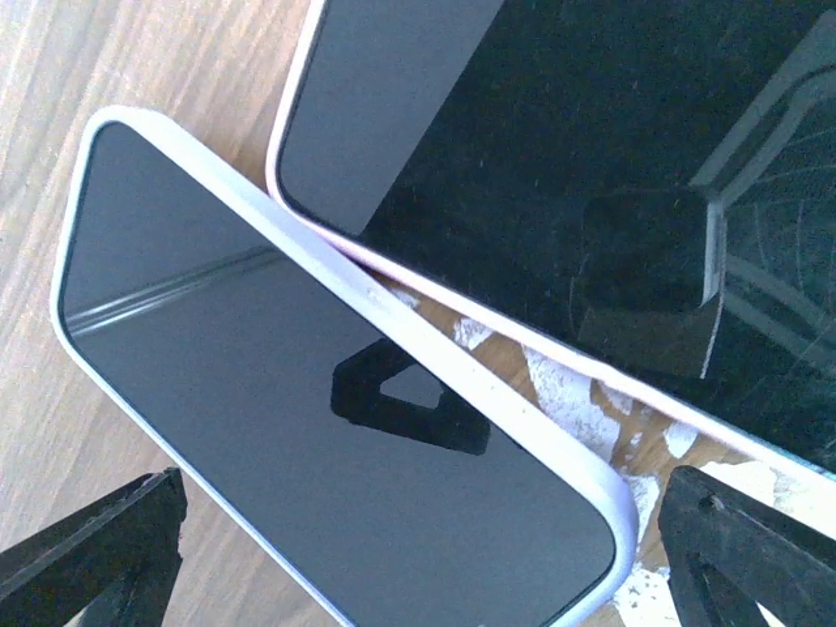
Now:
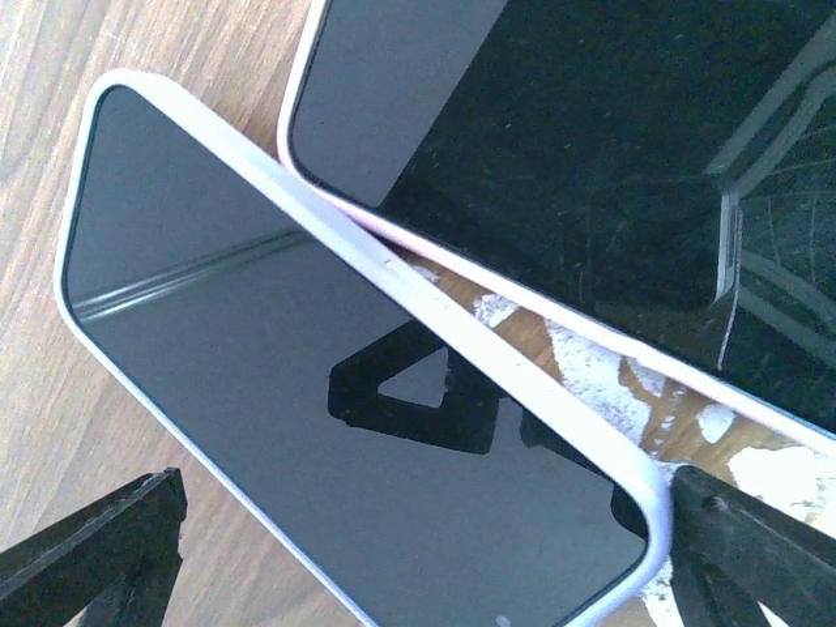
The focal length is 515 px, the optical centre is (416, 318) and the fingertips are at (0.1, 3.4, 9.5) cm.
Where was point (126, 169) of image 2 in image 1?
[120, 199]
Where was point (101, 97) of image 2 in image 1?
[96, 132]
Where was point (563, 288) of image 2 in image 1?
[538, 310]
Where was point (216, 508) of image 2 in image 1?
[209, 523]
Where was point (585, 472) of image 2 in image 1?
[560, 485]
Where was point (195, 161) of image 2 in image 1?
[185, 191]
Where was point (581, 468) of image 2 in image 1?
[556, 481]
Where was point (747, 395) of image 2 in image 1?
[707, 414]
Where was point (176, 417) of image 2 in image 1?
[169, 435]
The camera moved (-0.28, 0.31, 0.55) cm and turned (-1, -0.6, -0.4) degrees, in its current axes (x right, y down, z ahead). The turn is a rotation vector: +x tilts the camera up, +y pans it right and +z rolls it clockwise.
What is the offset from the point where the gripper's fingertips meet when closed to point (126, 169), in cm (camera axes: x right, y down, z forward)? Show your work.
In image 1: (120, 199)
Lens distortion: small
Without the rotation = (120, 199) rotated by (1, 0.6, 0.4) degrees = (127, 188)
Parallax in y = 188 - 169 = 19 px
Pixels from centre = 188 - 318 = -130 px
Depth = (focal length × move down - pixels from centre × move ahead) / parallax = (515 × 0.31 - (-130) × 0.55) / 19 = (159.65 - (-71.5)) / 19 = 231.15 / 19 = 12.2 cm
Right of the camera = (x - centre x) × depth / focal length = (126 - 416) × 12.2 / 515 = -6.9 cm
Down from the camera = (y - centre y) × depth / focal length = (169 - 318) × 12.2 / 515 = -3.5 cm
Offset = (right, down, depth) - fingertips = (-6.9, -3.5, 12.2) - (0.1, 3.4, 9.5) = (-7.0, -6.9, 2.7) cm
Would closing now pinch that exact spot? no
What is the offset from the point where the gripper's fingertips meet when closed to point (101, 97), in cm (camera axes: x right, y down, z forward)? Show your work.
In image 1: (96, 132)
Lens distortion: small
Without the rotation = (96, 132) rotated by (1, 0.6, 0.4) degrees = (103, 121)
Parallax in y = 121 - 97 = 24 px
Pixels from centre = 121 - 318 = -197 px
Depth = (focal length × move down - pixels from centre × move ahead) / parallax = (515 × 0.31 - (-197) × 0.55) / 24 = (159.65 - (-108.35)) / 24 = 268 / 24 = 11.2 cm
Right of the camera ≈ -7.0 cm
Down from the camera ≈ -4.9 cm
Offset = (right, down, depth) - fingertips = (-7.0, -4.9, 11.2) - (0.1, 3.4, 9.5) = (-7.1, -8.3, 1.7) cm
Would closing now pinch that exact spot? no
